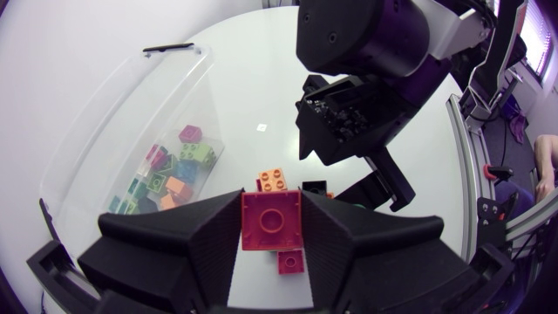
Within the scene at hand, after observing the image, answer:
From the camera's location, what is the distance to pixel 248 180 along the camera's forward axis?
0.993 feet

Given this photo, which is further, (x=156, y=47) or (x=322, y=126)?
(x=156, y=47)

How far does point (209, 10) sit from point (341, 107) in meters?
0.901

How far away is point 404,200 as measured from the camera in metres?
0.136

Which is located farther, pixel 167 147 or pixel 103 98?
pixel 103 98

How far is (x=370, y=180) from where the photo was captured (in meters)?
0.158

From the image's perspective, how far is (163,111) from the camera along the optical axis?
0.520 feet

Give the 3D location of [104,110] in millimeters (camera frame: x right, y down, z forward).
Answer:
(-260, -50, 225)

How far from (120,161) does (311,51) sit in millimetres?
340

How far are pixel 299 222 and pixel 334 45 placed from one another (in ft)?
0.288

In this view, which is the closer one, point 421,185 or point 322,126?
point 322,126

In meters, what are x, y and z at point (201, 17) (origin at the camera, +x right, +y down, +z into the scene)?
(-0.300, -0.546, 0.699)

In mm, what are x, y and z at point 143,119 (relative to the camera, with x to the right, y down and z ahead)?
(-231, -42, 305)

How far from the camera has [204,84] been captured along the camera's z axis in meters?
0.223

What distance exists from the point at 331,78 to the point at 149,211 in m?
0.426

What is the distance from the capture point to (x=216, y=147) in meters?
0.313

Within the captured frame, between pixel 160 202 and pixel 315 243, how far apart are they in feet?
0.634

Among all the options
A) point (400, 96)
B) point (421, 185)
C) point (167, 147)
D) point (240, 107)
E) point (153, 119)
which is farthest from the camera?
point (240, 107)

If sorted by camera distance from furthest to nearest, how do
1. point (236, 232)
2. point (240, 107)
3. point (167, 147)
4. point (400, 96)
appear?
point (240, 107) > point (167, 147) > point (400, 96) > point (236, 232)

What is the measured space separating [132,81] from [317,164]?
1.117 feet

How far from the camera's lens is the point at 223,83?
446 millimetres

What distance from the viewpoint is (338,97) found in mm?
111

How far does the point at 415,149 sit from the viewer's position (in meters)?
0.299
